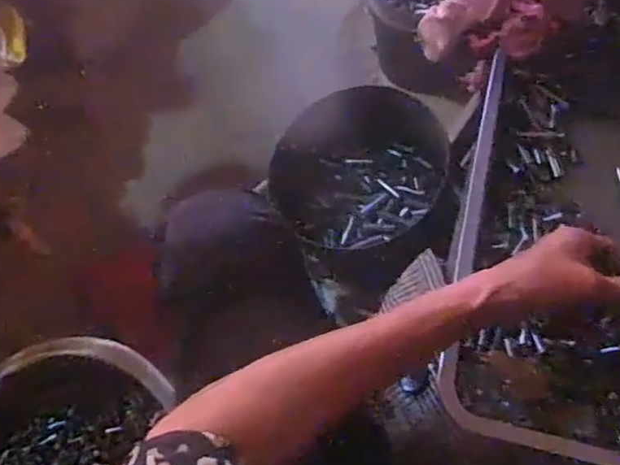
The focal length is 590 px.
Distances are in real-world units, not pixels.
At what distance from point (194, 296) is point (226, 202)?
16.0 centimetres

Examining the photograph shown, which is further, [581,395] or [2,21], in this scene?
[2,21]

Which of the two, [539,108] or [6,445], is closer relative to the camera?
[539,108]

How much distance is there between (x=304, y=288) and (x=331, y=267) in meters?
0.06

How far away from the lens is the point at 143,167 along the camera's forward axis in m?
1.11

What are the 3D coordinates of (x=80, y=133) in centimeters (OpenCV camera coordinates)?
(-40.3, -17.4, 106.3)

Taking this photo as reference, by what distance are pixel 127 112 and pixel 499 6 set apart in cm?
74.2

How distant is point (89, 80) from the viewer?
3.443ft

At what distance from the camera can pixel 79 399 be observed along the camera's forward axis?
33.65 inches

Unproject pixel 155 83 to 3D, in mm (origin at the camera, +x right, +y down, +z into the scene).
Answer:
(-287, -278, 1113)

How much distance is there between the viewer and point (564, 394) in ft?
1.48

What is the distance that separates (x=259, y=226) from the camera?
2.697ft

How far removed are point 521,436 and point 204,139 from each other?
918 mm

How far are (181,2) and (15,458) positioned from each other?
0.83 metres

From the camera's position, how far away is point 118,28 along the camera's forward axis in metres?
1.05

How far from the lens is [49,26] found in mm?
987

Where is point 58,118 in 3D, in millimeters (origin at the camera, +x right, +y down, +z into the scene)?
(-433, -198, 1045)

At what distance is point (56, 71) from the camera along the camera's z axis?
3.342 feet

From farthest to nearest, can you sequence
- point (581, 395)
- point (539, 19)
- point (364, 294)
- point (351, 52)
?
point (351, 52) > point (364, 294) > point (539, 19) > point (581, 395)

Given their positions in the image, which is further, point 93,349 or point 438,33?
point 93,349

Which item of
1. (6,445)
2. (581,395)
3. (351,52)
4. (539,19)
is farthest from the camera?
(351,52)

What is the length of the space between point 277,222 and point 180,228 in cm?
17.0

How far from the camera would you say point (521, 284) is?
0.38 m
